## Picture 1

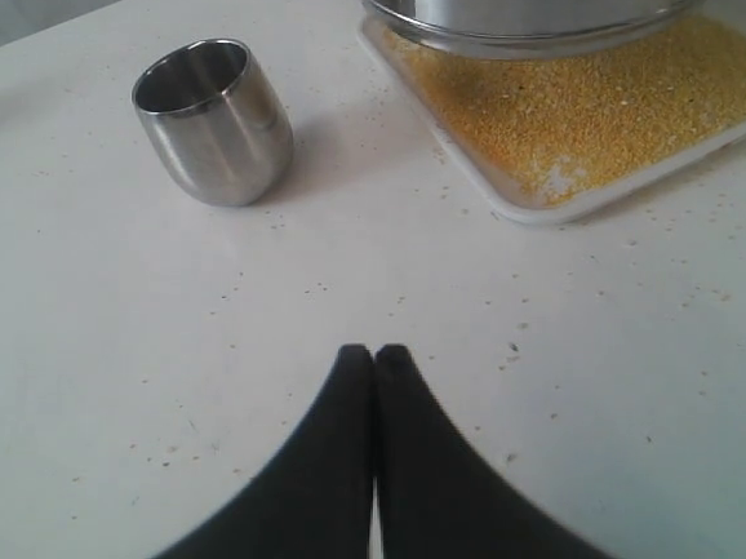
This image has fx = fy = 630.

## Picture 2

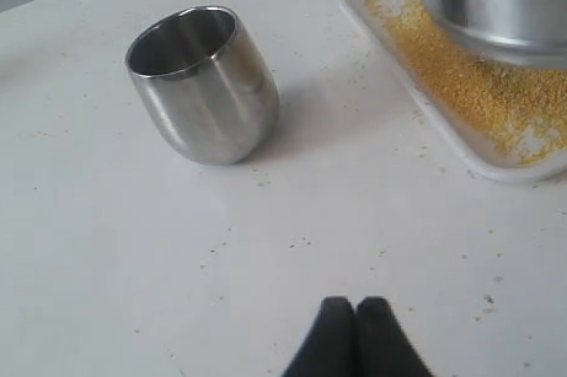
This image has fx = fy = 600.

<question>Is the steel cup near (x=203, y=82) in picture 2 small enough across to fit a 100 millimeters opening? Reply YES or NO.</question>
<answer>YES</answer>
